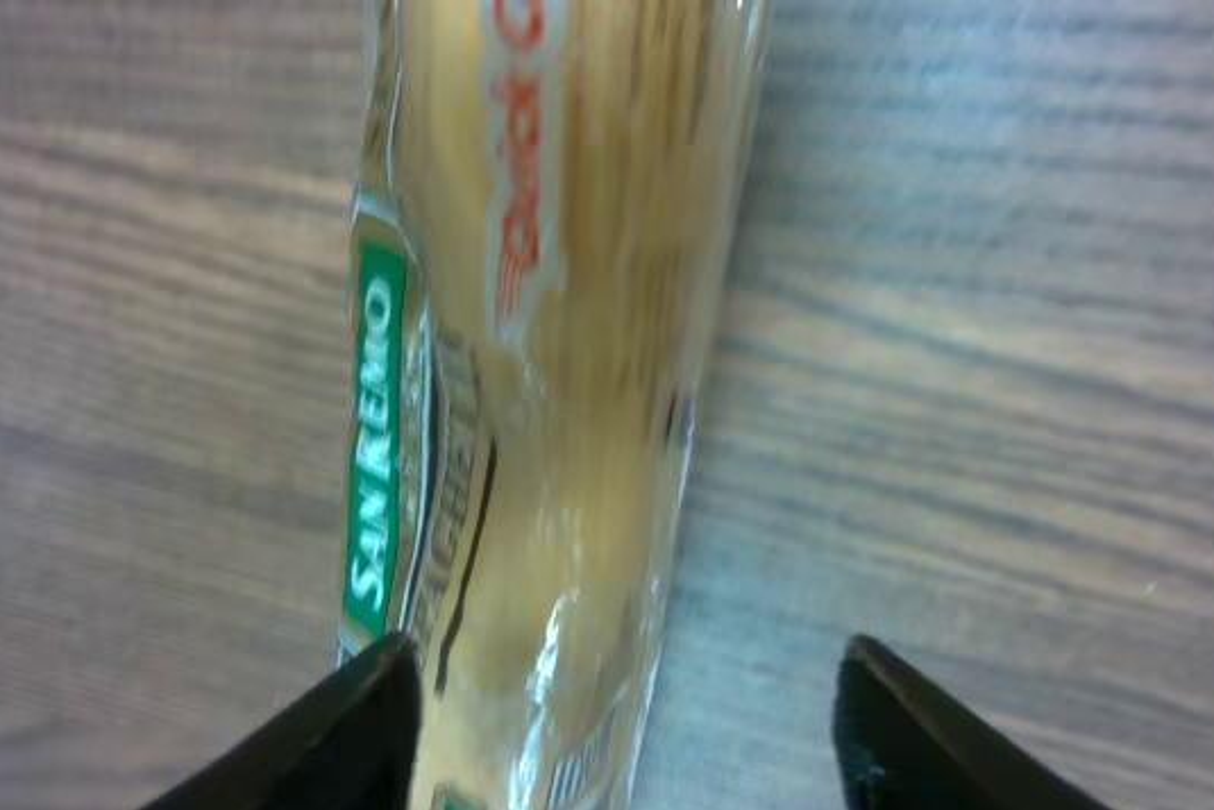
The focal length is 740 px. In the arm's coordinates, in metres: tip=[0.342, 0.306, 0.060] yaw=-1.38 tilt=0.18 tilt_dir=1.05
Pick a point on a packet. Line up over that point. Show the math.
Packet: at (557, 132)
Spot straight below the gripper: (665, 485)
Error right in the image ≈ -0.010 m
Error up in the image ≈ 0.066 m
Image right, in the arm's axes = (cos(yaw), sin(yaw)) = (cos(-1.38), sin(-1.38)) = (0.190, -0.982)
Image up, in the arm's axes = (-sin(yaw), cos(yaw)) = (0.982, 0.190)
Move = error right × image right + error up × image up = -0.010 × (0.190, -0.982) + 0.066 × (0.982, 0.190) = (0.063, 0.022) m
New position = tip + move = (0.342, 0.306) + (0.063, 0.022) = (0.405, 0.328) m
Length of the move = √(0.063² + 0.022²) = 0.067 m
Already lined up (within 0.02 m)? 0.067 ≥ 0.02, so no
